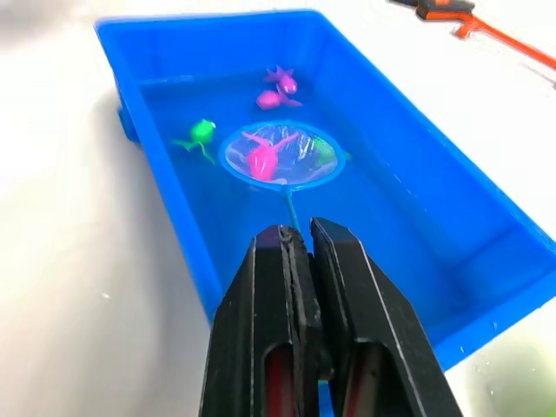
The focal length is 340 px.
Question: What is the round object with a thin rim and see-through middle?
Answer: It looks like a small hand net or scoop with a handle.

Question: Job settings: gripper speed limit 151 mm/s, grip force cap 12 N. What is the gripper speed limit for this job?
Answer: The gripper speed limit is 151 mm/s.

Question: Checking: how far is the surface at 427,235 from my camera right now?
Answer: 25.3 centimetres.

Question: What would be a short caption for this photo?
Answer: Gripper over a bin of small toys

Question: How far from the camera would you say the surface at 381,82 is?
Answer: 26.8 centimetres.

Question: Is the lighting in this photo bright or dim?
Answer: The lighting is bright, with the pale surface looking washed out in places.

